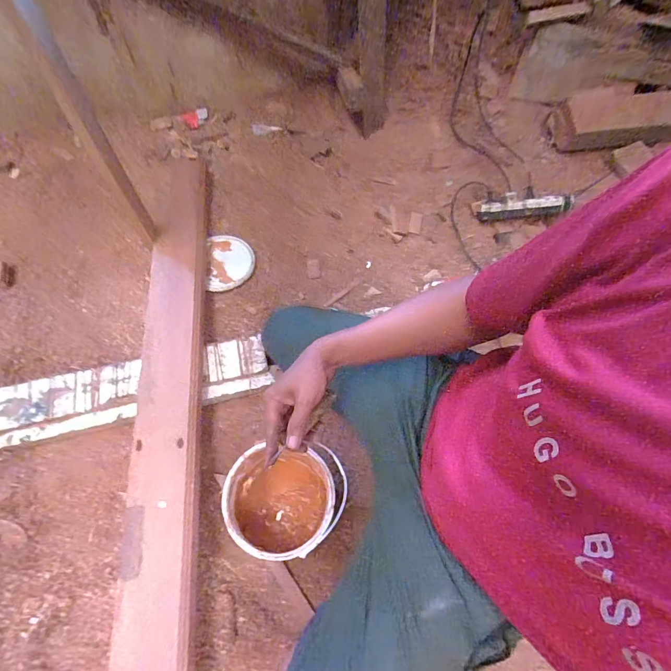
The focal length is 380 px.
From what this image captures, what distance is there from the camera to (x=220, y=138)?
1.304 m

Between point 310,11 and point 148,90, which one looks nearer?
point 310,11

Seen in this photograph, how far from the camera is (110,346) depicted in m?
0.942

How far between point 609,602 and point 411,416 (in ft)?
1.296

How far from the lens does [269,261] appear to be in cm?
106.1

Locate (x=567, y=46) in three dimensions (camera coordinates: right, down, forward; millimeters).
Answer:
(749, -932, 1217)

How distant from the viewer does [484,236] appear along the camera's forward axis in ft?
3.740

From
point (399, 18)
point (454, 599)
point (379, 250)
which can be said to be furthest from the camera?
point (399, 18)

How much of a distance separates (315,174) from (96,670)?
4.373 feet

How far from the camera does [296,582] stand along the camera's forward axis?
2.444 feet

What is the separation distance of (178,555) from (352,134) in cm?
132.8

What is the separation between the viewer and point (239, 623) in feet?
2.285

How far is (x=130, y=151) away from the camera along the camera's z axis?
133.6 centimetres

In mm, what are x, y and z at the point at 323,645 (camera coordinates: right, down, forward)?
(-15, 376, 458)

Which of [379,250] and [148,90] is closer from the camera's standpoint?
[379,250]

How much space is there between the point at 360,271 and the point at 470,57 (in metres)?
0.842

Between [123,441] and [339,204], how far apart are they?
2.839 ft

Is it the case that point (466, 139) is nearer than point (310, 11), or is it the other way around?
point (310, 11)

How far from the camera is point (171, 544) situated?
2.283 feet

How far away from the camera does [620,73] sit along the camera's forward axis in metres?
1.314

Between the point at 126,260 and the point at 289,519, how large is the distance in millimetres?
808

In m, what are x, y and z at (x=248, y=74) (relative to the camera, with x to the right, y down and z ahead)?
(-0.299, -0.892, 1.290)

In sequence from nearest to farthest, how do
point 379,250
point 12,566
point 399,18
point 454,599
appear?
1. point 454,599
2. point 12,566
3. point 379,250
4. point 399,18
